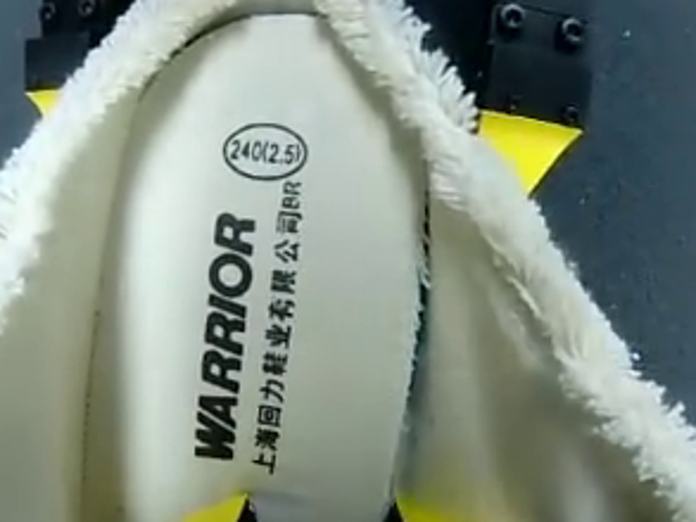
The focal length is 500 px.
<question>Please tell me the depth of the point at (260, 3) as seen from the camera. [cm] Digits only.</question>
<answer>9.3</answer>
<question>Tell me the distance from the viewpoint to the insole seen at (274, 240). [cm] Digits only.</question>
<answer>9.6</answer>
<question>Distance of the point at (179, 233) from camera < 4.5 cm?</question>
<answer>no</answer>
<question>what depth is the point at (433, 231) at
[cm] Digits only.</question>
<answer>9.1</answer>
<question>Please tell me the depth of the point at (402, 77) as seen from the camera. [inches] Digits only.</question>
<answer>3.3</answer>
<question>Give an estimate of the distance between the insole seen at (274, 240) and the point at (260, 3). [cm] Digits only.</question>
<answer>5.0</answer>
